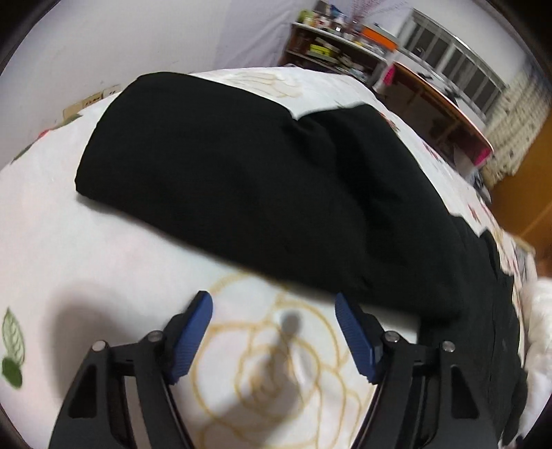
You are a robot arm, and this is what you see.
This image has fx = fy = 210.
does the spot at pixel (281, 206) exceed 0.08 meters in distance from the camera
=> yes
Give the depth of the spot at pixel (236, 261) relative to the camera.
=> roughly 0.121 meters
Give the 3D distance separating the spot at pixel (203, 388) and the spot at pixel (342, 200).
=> roughly 0.135 meters
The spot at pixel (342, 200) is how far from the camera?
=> roughly 0.130 meters
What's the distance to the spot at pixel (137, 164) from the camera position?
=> roughly 0.100 meters
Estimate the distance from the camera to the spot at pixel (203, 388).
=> roughly 0.082 meters
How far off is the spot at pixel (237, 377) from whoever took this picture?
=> roughly 0.093 meters
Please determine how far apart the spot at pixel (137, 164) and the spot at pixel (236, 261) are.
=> roughly 0.084 meters
